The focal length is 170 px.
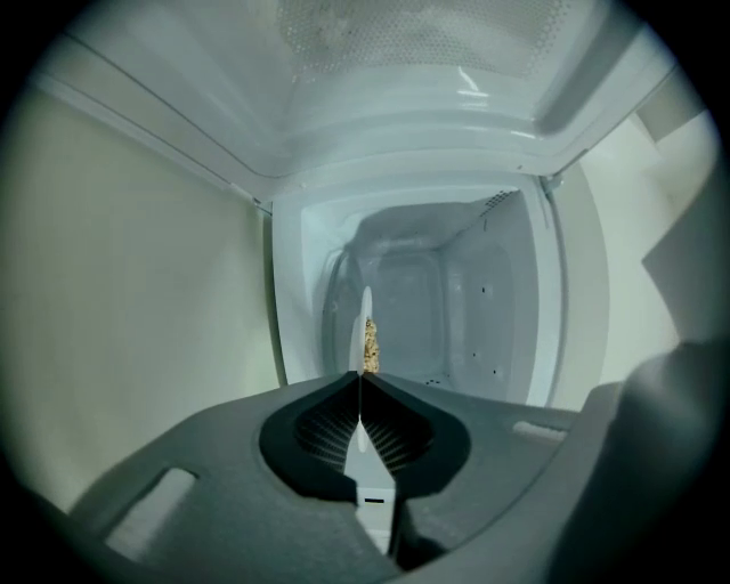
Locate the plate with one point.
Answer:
[365, 311]

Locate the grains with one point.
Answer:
(372,346)

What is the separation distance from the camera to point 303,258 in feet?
0.424

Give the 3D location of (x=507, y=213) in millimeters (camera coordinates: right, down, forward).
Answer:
(123, -66, 115)

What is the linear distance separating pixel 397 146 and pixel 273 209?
105 mm

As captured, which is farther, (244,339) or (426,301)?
(426,301)

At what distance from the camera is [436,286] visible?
0.344m

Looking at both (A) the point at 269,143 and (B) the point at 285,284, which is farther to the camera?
(B) the point at 285,284

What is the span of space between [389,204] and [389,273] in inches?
9.26

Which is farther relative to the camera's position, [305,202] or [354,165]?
[305,202]

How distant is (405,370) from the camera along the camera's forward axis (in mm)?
353

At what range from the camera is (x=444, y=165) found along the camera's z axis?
0.299ft

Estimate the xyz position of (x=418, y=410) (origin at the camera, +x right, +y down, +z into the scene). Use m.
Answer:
(0.023, 0.050, 0.062)

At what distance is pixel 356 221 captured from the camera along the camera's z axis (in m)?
0.198

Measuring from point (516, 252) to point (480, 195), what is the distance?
5.6cm

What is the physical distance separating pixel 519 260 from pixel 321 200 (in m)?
0.168

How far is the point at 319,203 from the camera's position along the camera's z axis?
0.123 meters

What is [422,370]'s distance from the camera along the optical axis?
1.132 feet

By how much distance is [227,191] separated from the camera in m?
0.098
